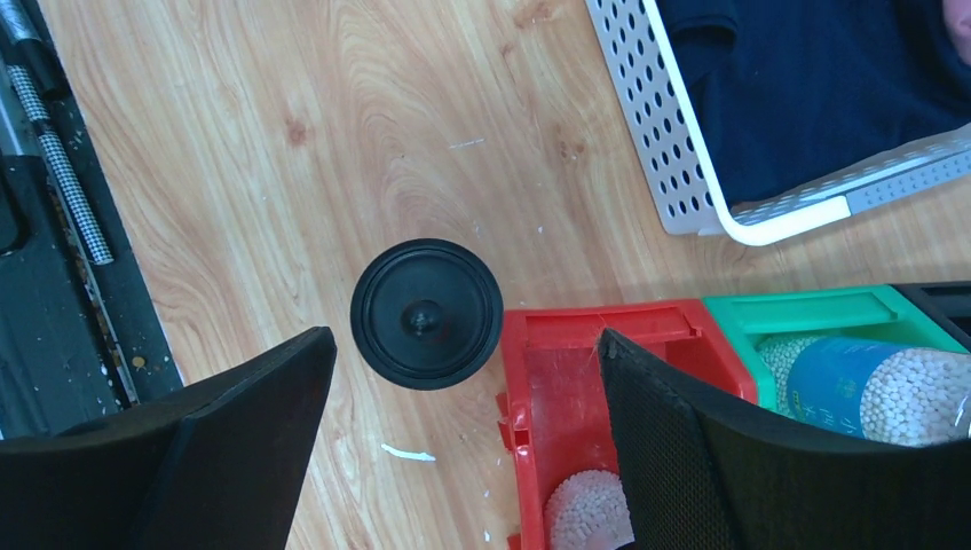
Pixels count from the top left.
the white basket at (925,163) offset left or right of the gripper: Right 23.7 centimetres
the navy cloth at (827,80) left or right of hand: Right
tool tip to the navy cloth along axis: 17.6 centimetres
